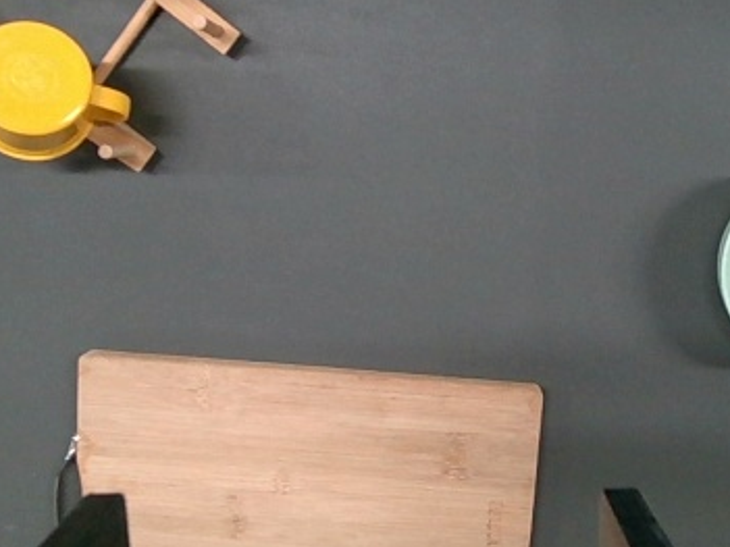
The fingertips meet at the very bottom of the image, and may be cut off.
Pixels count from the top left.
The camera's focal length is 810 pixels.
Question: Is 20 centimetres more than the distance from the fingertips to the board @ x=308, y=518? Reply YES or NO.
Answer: NO

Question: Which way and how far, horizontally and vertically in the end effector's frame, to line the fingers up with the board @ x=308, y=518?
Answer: 7.0 centimetres left; 17.8 centimetres down

